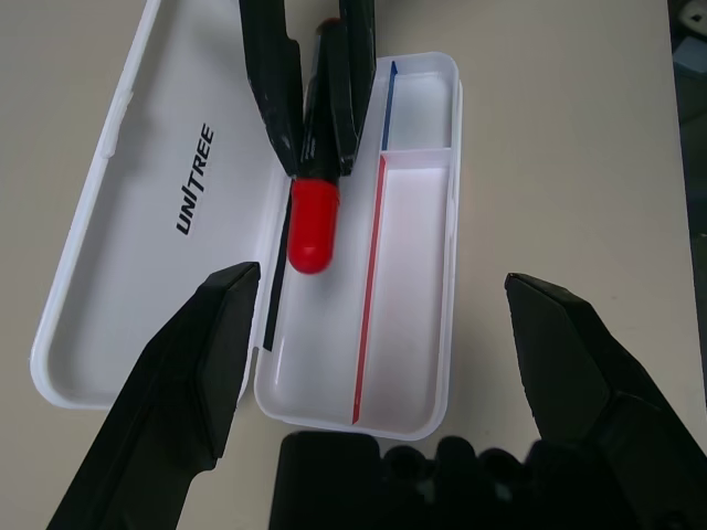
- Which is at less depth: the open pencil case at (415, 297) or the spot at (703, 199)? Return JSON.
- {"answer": "open pencil case at (415, 297)"}
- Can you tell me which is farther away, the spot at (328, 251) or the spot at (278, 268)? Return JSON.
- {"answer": "spot at (278, 268)"}
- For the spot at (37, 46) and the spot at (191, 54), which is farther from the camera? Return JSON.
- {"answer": "spot at (37, 46)"}
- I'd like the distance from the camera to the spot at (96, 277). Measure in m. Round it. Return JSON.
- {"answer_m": 0.15}
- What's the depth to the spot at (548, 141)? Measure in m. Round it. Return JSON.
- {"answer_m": 0.21}
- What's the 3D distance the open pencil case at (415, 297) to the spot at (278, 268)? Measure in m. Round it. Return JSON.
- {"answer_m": 0.07}
